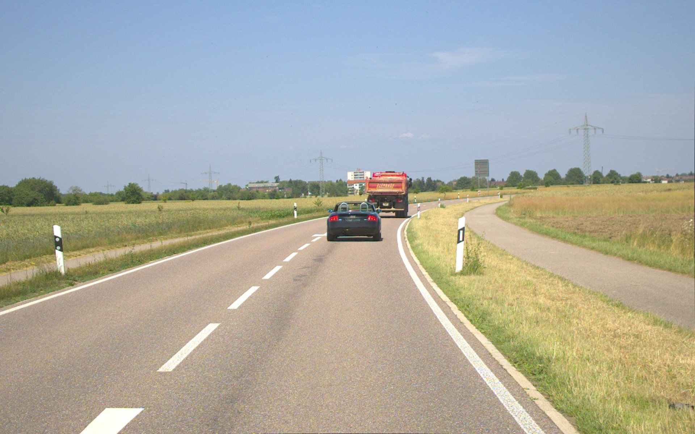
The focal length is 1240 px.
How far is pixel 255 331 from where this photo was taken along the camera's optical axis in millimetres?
13821

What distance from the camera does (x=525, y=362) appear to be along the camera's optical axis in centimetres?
1137

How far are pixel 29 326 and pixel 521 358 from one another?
595 centimetres

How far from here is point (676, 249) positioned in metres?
33.2

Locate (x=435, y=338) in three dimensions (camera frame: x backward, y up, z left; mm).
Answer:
(-13122, -1327, -955)

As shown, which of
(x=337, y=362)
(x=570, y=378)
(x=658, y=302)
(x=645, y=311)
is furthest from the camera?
(x=658, y=302)

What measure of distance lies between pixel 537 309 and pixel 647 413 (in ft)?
22.9

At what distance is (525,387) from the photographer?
10.0 m

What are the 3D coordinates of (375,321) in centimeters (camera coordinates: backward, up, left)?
(-1485, -130, -36)

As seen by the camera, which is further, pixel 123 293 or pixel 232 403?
pixel 123 293

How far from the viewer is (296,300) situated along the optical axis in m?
17.8

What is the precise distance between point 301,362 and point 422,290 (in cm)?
888

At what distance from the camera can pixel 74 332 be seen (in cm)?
1367

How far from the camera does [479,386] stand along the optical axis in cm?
998

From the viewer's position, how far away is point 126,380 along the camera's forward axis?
10.1 metres

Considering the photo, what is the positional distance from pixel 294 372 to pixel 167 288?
31.7 ft

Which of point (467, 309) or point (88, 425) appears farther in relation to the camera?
point (467, 309)

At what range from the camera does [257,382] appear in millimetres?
9998

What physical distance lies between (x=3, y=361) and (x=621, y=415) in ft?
19.1

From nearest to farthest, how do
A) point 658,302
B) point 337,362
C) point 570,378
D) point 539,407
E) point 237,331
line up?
point 539,407, point 570,378, point 337,362, point 237,331, point 658,302

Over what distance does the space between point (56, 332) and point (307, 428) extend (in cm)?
627

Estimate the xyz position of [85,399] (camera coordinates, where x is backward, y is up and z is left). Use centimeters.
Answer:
(-926, -139, 194)

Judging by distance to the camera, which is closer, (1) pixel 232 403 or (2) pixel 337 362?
(1) pixel 232 403
